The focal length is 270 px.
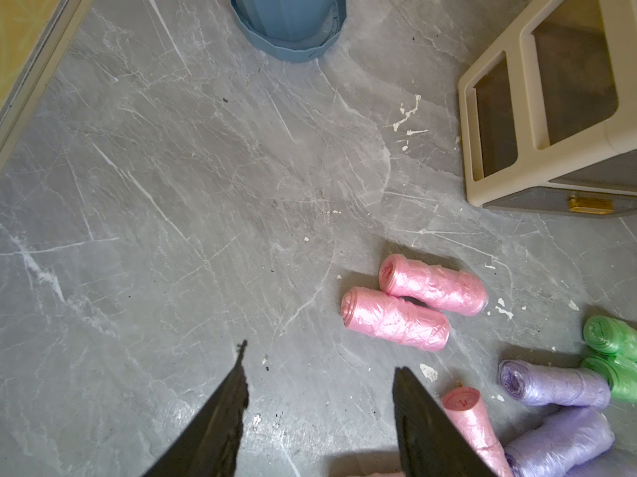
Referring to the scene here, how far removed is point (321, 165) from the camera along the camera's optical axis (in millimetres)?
290

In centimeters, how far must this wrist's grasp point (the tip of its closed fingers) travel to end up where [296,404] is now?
18.4

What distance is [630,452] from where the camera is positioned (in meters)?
0.29

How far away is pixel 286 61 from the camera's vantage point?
0.30 metres

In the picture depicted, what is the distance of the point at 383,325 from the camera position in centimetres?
24.6

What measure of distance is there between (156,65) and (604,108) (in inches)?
15.38

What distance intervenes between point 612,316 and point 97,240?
574 millimetres

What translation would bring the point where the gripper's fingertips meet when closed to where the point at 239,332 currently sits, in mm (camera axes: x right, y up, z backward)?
(-73, -34, -155)

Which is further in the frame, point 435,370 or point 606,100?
point 435,370

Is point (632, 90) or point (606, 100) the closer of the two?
point (632, 90)

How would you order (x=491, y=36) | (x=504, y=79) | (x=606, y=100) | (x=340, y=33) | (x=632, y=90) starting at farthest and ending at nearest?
(x=491, y=36)
(x=340, y=33)
(x=504, y=79)
(x=606, y=100)
(x=632, y=90)

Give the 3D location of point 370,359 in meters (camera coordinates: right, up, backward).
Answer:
(0.052, -0.114, -0.270)

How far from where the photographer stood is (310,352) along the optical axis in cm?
26.1

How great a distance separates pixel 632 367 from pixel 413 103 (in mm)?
364

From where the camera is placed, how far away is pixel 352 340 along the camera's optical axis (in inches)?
10.62

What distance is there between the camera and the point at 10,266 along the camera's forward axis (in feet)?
0.74

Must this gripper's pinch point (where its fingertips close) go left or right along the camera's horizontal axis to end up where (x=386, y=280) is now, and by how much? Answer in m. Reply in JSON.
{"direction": "right", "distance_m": 0.070}

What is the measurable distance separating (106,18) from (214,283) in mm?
280

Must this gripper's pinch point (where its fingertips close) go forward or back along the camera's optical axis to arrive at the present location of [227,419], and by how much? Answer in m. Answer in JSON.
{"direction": "back", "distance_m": 0.019}

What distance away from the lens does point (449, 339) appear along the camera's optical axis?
0.29 metres

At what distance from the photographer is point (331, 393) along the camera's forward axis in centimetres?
25.9

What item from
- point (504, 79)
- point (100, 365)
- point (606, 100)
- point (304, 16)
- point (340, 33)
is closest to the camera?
point (606, 100)

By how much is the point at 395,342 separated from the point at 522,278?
7.24 inches

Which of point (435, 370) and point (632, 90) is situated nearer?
point (632, 90)

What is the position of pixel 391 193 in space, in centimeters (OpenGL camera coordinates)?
(8.3, 4.8, -30.2)

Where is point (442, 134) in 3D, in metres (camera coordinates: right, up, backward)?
(0.153, 0.120, -0.328)

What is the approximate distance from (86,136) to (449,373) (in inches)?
16.59
